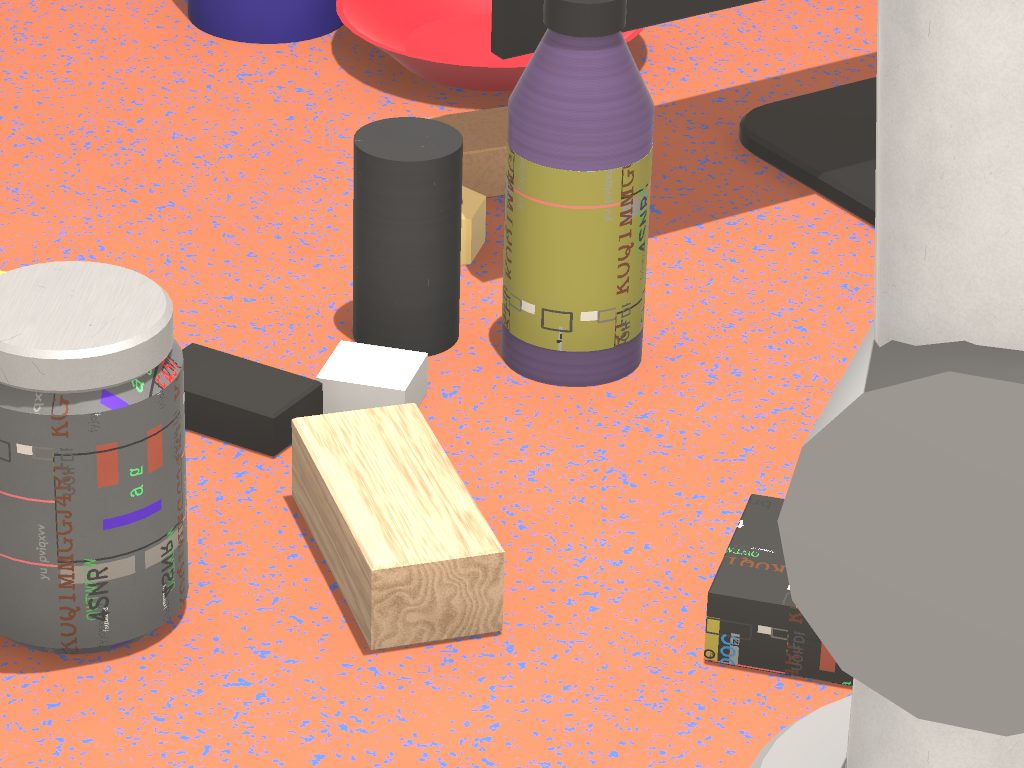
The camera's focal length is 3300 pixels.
How much distance separates the camera from the bottle located at x=577, y=202 in inches?
47.3 inches.
Work out how far the block located at x=397, y=526 is from the camera's viewpoint. Give it in inches.
42.5 inches.
How far is the bottle located at x=577, y=202 away from the point at x=378, y=645 in inches?
8.3 inches.
Need depth of the point at x=633, y=41 from the camera. Give it in inches.
60.6 inches.
Estimate, in the real 3D scene, the distance from the cylinder located at x=407, y=234 to the block located at x=397, y=526. Give it in inches.
7.1 inches.
Can you estimate how far the point at x=858, y=2 is from the point at x=633, y=41 in inches?
4.9 inches.
what is distance of the point at x=158, y=343 to the camera
Give it in inches.
40.6 inches.
